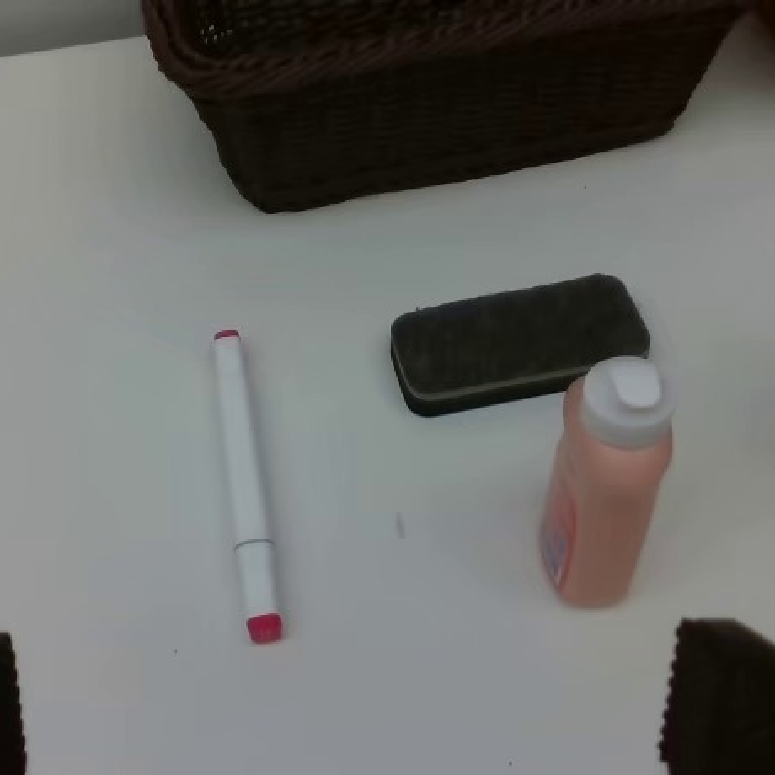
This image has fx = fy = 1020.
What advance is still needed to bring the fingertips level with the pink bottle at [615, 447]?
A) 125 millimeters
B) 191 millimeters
B

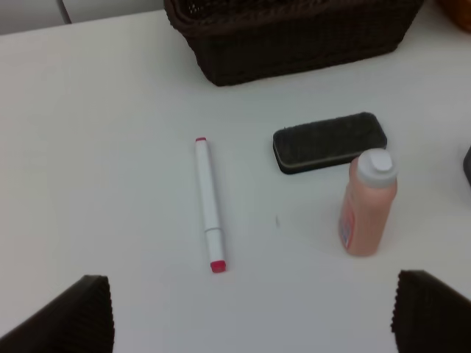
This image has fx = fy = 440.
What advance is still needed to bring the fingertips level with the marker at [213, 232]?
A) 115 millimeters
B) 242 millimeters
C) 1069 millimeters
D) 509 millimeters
B

